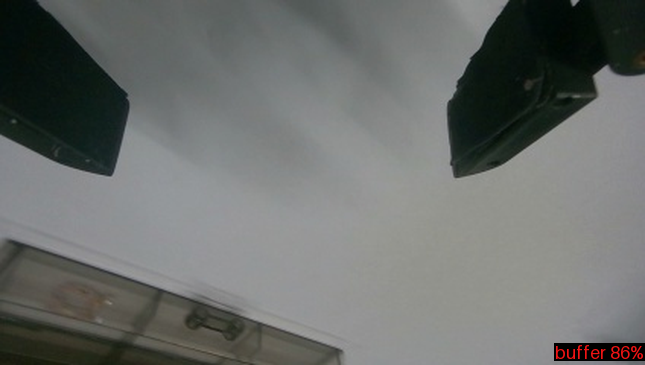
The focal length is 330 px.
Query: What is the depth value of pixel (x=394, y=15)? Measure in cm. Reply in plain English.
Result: Pixel (x=394, y=15) is at a depth of 12.3 cm.
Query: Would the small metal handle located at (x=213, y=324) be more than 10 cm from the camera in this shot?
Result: yes
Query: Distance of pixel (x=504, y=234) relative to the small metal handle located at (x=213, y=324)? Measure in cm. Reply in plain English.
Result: Taking depth into account, the small metal handle located at (x=213, y=324) and pixel (x=504, y=234) are 18.8 cm apart.
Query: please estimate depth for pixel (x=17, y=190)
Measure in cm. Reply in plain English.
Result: The camera sees pixel (x=17, y=190) at a depth of 14.8 cm.
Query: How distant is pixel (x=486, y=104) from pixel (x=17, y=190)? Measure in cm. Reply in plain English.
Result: A string stretched from pixel (x=17, y=190) to pixel (x=486, y=104) would measure 19.1 cm.
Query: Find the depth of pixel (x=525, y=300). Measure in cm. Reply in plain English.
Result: Relative to the camera, pixel (x=525, y=300) sits at a depth of 25.1 cm.
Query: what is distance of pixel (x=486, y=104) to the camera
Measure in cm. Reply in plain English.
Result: The picture puts pixel (x=486, y=104) at a depth of 7.0 cm.
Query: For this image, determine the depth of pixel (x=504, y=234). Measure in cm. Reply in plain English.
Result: The estimated depth of pixel (x=504, y=234) from the camera is 20.4 cm.
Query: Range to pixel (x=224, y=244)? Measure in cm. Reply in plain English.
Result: In this image, the depth of pixel (x=224, y=244) is roughly 18.2 cm.
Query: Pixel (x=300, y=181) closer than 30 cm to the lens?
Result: yes
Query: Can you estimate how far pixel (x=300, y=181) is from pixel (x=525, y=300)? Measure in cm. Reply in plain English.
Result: The distance of pixel (x=525, y=300) from pixel (x=300, y=181) is about 20.8 cm.
